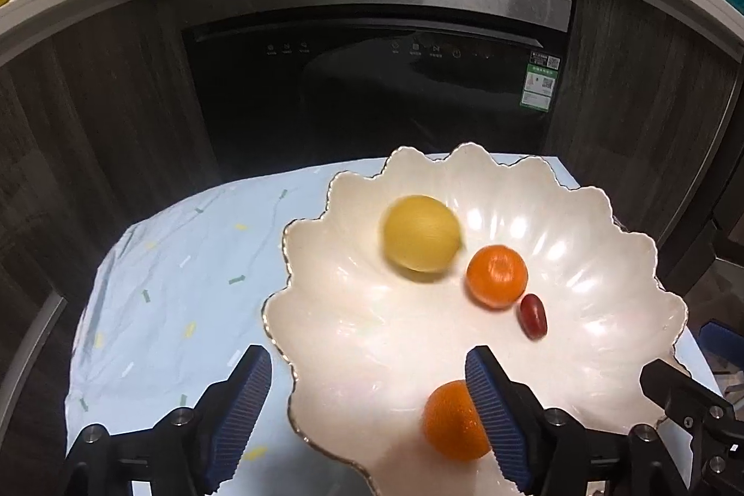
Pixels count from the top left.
The white scalloped bowl lies at roughly 8.8 inches from the camera.
distance from the blurred yellow lemon at pixel x=420, y=232 to the red grape tomato at pixel x=532, y=316 is roughly 3.9 inches
Comparing the black dishwasher and the orange mandarin, the smaller distance from the camera belongs to the orange mandarin.
